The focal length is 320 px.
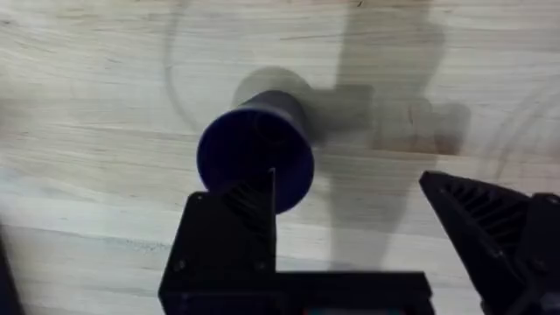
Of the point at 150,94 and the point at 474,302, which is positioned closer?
the point at 150,94

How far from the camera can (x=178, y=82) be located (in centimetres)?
29.6

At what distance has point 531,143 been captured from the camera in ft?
0.91

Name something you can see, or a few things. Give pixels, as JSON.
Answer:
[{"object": "navy cup", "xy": [254, 157]}]

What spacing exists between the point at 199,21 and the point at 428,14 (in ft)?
0.61

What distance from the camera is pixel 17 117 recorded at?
0.33 metres

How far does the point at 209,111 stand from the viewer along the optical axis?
0.994 ft

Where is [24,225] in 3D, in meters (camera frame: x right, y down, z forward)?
(-0.310, 0.079, 0.391)

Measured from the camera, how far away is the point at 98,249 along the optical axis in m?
0.39

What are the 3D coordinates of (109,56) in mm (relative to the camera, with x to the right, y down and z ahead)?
(-155, -96, 294)

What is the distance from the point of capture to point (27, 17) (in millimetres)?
290

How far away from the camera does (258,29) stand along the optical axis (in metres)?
0.27

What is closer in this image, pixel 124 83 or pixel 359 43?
pixel 359 43

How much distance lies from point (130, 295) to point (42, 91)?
0.27 meters

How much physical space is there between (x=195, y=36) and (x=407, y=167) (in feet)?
0.74

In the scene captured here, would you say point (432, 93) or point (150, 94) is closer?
point (432, 93)

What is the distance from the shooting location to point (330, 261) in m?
0.36

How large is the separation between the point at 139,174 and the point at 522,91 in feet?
1.20
